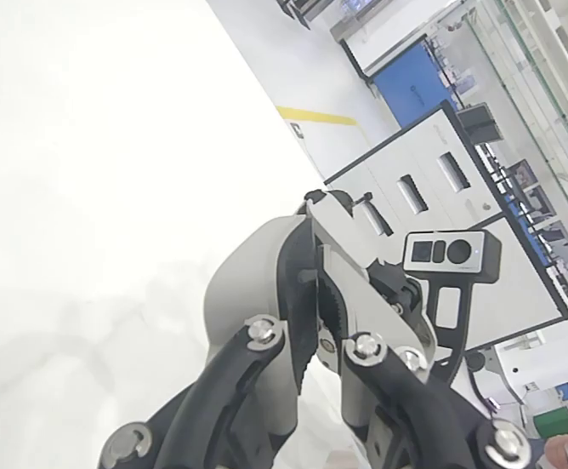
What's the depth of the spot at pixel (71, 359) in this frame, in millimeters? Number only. 210
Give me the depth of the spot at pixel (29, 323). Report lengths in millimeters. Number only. 200
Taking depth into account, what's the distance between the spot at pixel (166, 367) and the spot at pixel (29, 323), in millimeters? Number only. 85
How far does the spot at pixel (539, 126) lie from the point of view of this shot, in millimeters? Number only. 4007
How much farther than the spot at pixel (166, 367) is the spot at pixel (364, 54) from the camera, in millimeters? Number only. 3131
